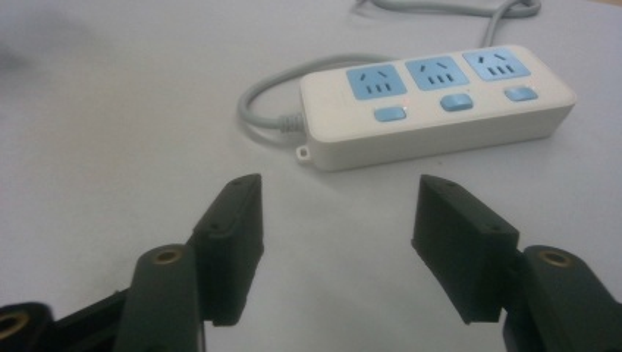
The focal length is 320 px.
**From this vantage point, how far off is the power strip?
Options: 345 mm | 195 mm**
195 mm

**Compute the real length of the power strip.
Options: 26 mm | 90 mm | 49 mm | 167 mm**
167 mm

